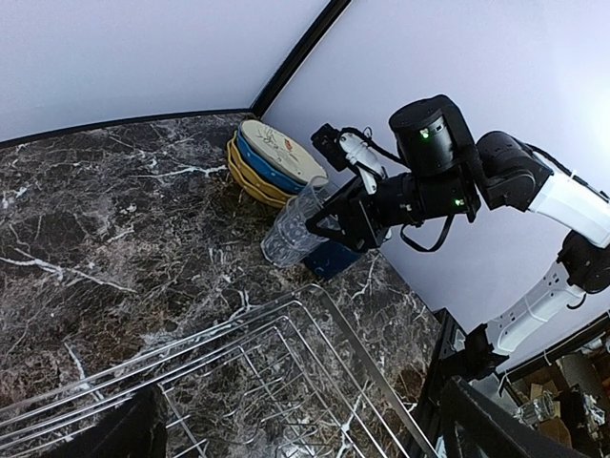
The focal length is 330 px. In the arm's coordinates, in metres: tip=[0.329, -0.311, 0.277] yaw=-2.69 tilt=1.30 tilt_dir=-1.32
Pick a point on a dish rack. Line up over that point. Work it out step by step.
Dish rack: at (280, 381)
Where the gripper would land: (145, 453)
Error right in the image ≈ 0.152 m
Error up in the image ≈ 0.121 m
Image right, in the arm's axes = (cos(yaw), sin(yaw)) = (cos(-2.69), sin(-2.69)) = (-0.900, -0.436)
Image up, in the arm's axes = (-sin(yaw), cos(yaw)) = (0.436, -0.900)
Move = error right × image right + error up × image up = 0.152 × (-0.900, -0.436) + 0.121 × (0.436, -0.900) = (-0.084, -0.175) m
Goal = tip + move = (0.329, -0.311) + (-0.084, -0.175) = (0.245, -0.486) m
Distance to move = √((-0.084)² + (-0.175)²) = 0.194 m
Lined up before the move (within 0.02 m)? 0.194 ≥ 0.02, so no
